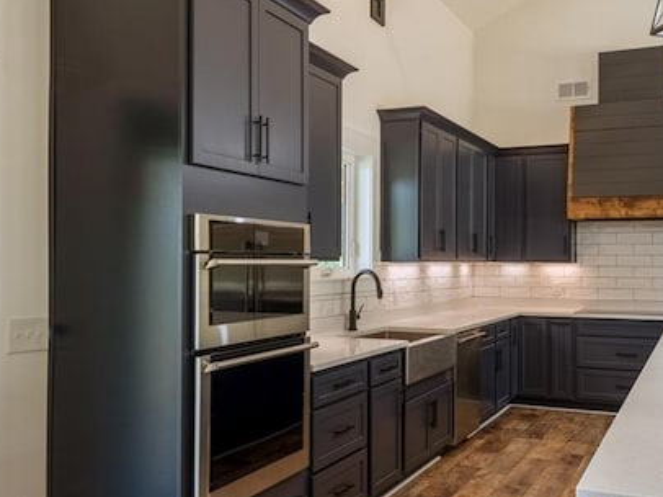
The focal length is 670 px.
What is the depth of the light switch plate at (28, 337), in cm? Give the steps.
Edge pixels: (8, 336), (48, 336)
Actual size ≈ 14.3 cm
Apparent size = 48 − 8 = 40 px
Depth = focal length × actual size / apparent size = 670 × 14.3 / 40 = 239.5 cm
